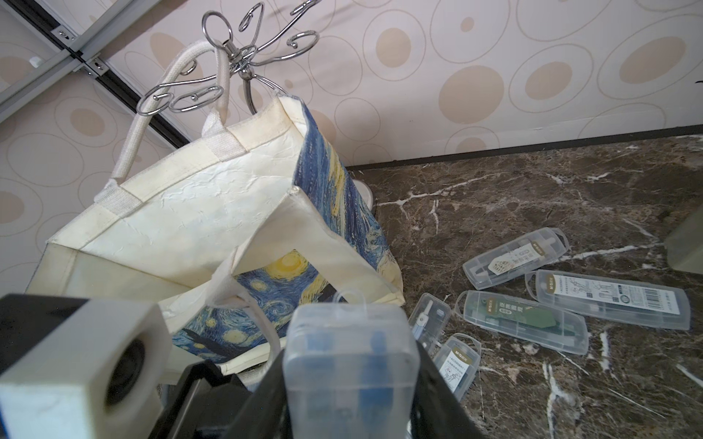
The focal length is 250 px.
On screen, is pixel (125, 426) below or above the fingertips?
In the frame, pixel (125, 426) is below the fingertips.
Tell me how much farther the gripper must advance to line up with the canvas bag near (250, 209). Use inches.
Along the gripper's pointing direction, the canvas bag near (250, 209) lies ahead of the fingertips by 10.2 inches.
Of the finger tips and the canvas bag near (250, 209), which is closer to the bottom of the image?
The finger tips are closer to the bottom edge than the canvas bag near (250, 209).
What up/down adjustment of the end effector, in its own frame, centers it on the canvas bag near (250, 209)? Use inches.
For the arm to point straight at the canvas bag near (250, 209), its up/down shift in the gripper's own frame is 2.3 inches down.
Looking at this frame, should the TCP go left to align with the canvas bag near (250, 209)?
Yes.
